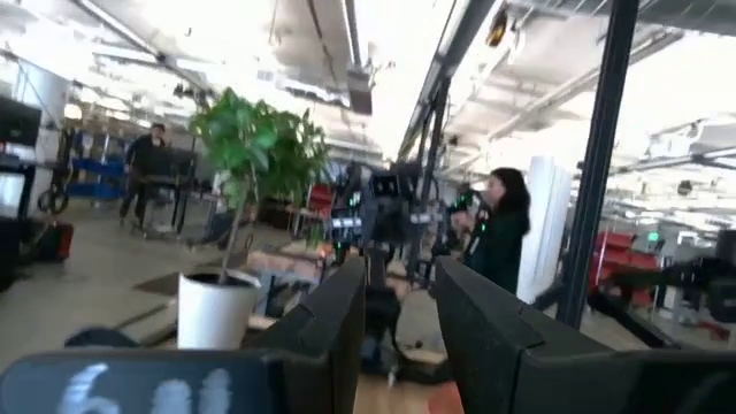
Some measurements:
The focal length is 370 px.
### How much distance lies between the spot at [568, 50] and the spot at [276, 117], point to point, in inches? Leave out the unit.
144.4

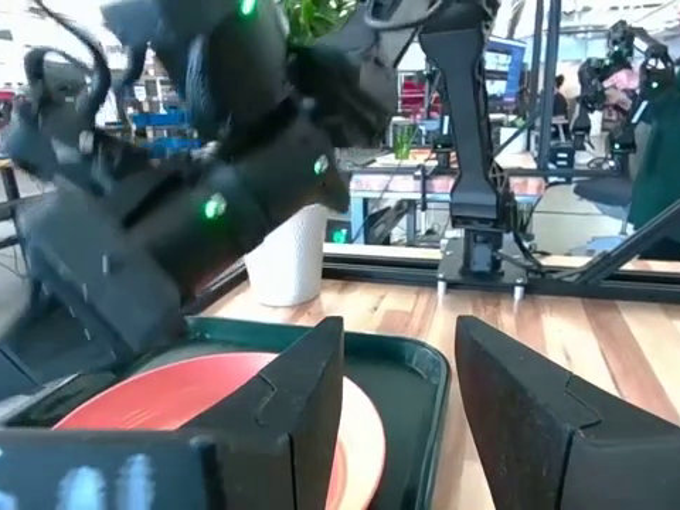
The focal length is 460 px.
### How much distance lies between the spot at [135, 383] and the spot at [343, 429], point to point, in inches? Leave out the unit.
7.5

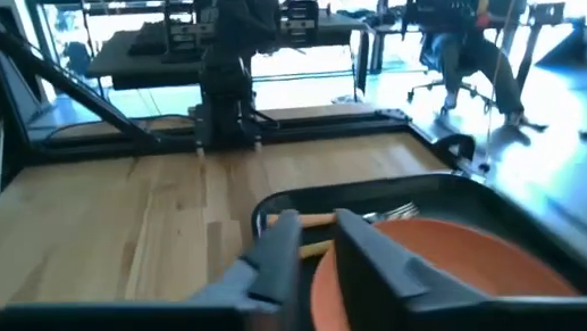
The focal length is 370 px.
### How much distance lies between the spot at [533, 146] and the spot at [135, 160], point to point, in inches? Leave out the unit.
107.3

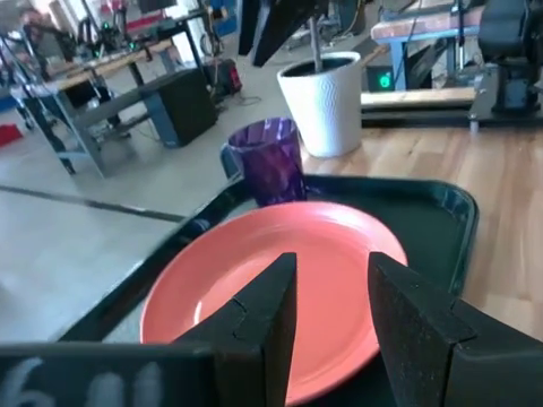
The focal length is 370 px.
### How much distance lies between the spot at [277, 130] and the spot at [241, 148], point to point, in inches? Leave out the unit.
2.3

